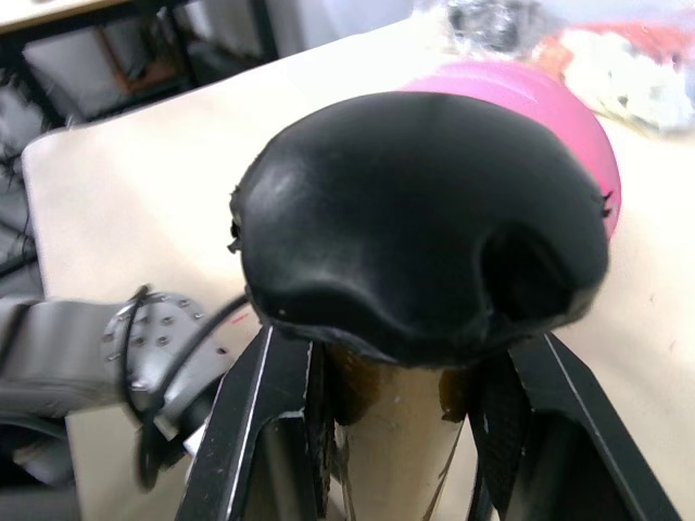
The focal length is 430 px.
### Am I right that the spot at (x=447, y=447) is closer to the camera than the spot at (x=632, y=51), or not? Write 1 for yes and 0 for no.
1

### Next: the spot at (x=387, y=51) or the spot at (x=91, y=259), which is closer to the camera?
the spot at (x=91, y=259)

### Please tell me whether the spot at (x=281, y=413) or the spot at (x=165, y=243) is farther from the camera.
the spot at (x=165, y=243)

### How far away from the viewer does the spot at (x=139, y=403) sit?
approx. 22.7 cm

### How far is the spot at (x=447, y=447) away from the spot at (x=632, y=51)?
approx. 56.2 cm

